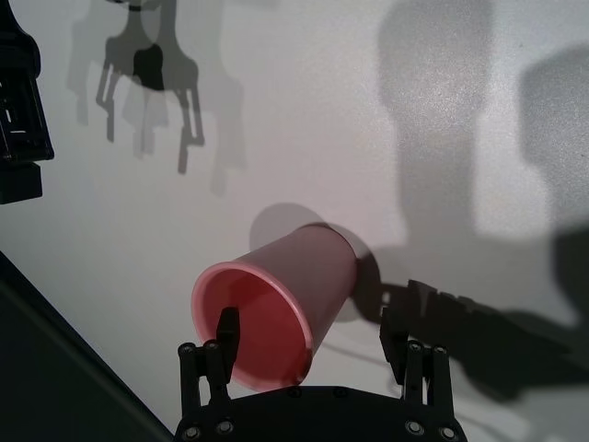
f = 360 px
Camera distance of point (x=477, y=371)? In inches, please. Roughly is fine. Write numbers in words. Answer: Eight inches
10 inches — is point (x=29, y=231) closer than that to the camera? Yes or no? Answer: No
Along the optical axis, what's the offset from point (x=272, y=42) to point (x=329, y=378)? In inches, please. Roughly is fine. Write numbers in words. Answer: Two inches
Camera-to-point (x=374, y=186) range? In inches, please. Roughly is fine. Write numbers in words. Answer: Eight inches
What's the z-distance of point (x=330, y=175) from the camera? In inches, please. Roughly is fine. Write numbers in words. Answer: Eight inches
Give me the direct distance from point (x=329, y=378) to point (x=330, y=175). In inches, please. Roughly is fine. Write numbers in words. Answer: Six inches
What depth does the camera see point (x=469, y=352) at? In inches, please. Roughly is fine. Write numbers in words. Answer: Eight inches
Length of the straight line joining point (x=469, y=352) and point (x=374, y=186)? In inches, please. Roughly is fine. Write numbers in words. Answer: Four inches
